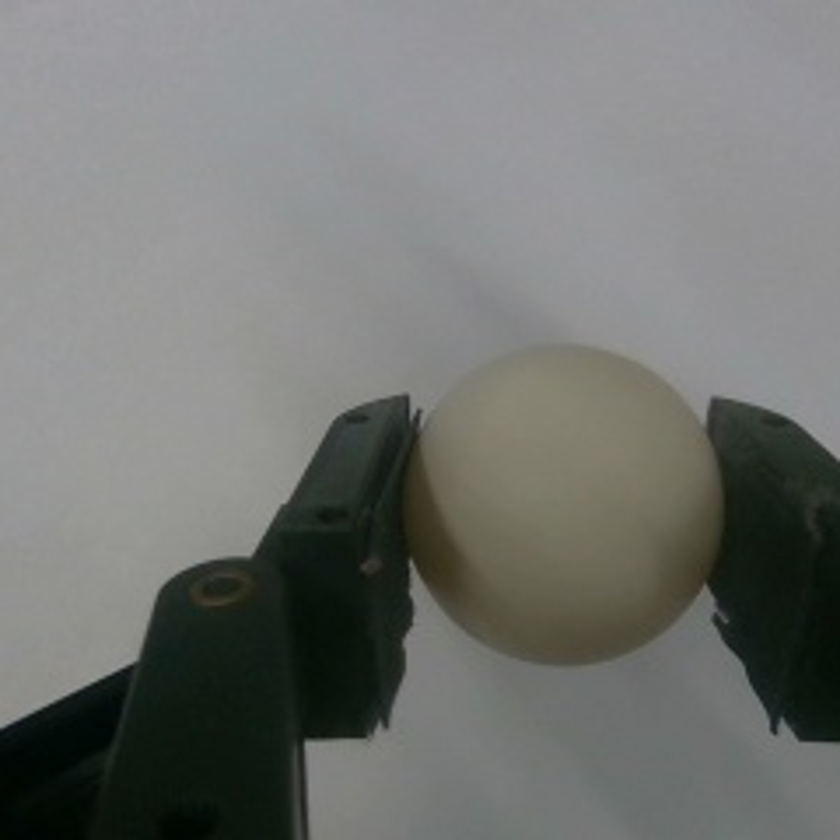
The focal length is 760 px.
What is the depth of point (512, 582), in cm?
8.4
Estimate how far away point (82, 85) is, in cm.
25.9
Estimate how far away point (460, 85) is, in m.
0.274
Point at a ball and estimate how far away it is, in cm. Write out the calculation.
Pixel: (565, 502)
Opposite edges: (565, 344), (565, 663)
Size in the image = 663 - 344 = 319 px
Actual size ≈ 3.8 cm
Distance from the camera = focal length × actual size / size in the image = 760 × 3.8 / 319 = 9.1 cm
